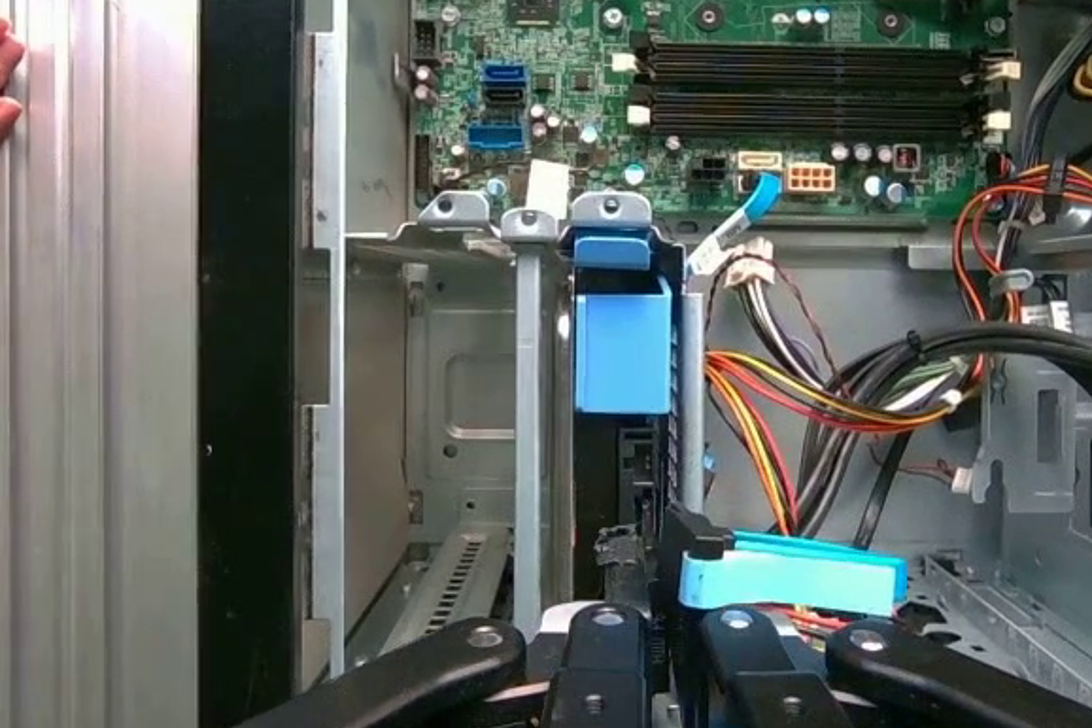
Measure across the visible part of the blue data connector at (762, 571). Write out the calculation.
Real span ≈ 4.2 cm
Edges: (681, 569), (905, 577)
Apparent span = √((905 - 681)² + (577 - 569)²) = 224 px
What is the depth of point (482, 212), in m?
0.16
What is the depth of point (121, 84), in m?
0.32
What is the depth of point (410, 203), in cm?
30.6
